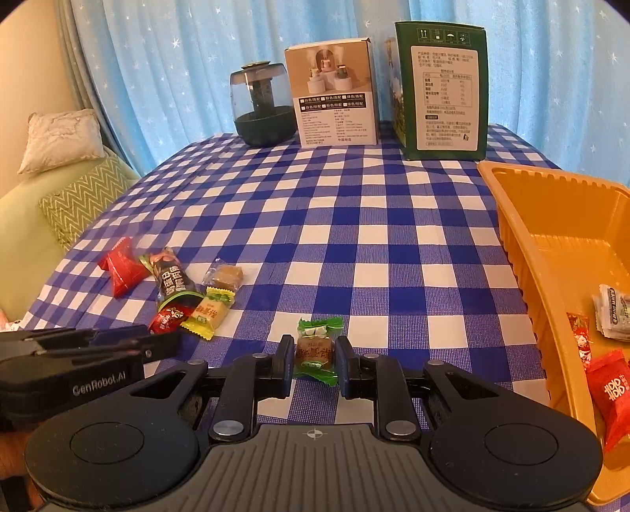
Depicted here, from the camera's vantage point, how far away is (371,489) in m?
0.040

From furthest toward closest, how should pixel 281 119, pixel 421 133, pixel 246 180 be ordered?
1. pixel 281 119
2. pixel 246 180
3. pixel 421 133

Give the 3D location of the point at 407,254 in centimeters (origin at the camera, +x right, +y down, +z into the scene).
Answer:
(8.1, -1.6, 24.8)

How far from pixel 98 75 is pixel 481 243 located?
1546mm

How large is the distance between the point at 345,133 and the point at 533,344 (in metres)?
0.420

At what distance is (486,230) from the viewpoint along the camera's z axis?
0.254m

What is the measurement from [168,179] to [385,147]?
1.310ft

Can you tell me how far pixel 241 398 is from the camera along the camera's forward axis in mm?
69

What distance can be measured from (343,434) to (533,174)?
0.284m

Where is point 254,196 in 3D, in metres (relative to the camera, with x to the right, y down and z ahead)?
(-0.077, -0.098, 0.365)

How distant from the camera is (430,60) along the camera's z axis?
282mm

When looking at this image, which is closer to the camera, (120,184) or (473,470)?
(473,470)

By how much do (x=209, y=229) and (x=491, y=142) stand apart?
0.487 metres

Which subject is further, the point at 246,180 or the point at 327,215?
the point at 246,180

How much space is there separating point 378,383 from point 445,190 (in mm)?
296

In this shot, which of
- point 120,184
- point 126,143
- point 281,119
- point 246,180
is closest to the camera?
point 246,180

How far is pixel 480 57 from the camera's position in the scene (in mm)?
261

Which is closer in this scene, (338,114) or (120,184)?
(338,114)

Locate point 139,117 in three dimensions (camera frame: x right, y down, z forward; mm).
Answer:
(-754, -673, 978)

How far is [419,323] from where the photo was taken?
7.69 inches

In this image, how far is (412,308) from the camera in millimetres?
206

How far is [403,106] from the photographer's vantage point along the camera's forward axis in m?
0.336

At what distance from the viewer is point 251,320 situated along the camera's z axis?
0.726 ft
